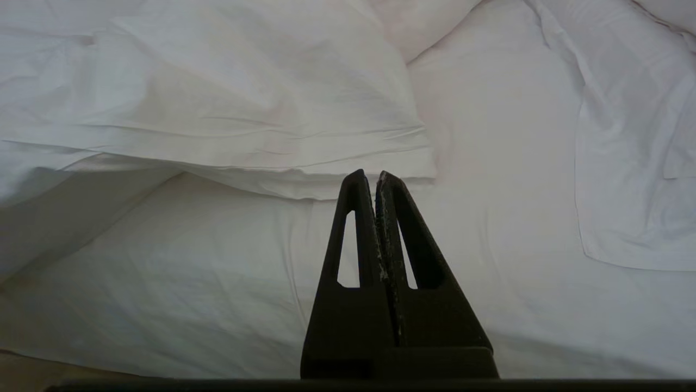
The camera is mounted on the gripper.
Prompt: The spot at [458, 62] is how far from the camera? Reply in plain English.
Response: About 57.4cm.

Prompt: The spot at [80, 291] — depth? Reply in plain English.
Response: 37.4cm from the camera.

Prompt: Checking: how far is the spot at [373, 164] from the spot at [80, 291]? Reply in plain English.
Response: Approximately 34.0cm.

